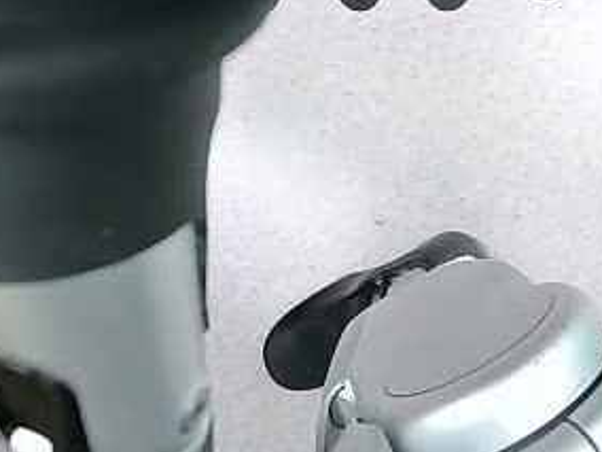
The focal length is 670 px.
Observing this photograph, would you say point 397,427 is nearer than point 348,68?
Yes

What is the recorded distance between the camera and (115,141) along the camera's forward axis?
0.207 ft

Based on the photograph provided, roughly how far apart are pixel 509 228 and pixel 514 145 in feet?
0.247

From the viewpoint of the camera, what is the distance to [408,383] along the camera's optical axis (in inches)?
7.56

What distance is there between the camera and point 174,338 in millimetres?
79

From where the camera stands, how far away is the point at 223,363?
637 mm

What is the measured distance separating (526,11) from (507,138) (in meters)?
0.120

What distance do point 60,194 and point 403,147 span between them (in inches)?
22.02

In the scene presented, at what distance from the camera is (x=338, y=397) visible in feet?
0.691

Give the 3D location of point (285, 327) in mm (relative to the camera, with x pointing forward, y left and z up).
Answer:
(550, 11, -81)

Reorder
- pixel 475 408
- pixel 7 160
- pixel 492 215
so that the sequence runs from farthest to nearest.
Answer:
pixel 492 215
pixel 475 408
pixel 7 160

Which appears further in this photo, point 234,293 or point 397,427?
point 234,293

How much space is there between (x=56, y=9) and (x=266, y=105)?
58.6 cm

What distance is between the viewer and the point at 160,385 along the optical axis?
8.1cm

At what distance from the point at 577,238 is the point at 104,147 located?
578 millimetres

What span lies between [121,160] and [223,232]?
57.7cm

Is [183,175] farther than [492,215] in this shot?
No

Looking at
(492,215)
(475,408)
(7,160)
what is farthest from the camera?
(492,215)

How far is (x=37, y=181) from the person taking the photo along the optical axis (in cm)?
6.4

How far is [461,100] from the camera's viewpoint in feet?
1.959

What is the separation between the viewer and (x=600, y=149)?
1.881 ft

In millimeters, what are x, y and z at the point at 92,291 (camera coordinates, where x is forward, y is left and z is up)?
(71, 21, -6)

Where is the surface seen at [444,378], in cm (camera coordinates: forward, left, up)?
(18.5, -3.9, -4.1)
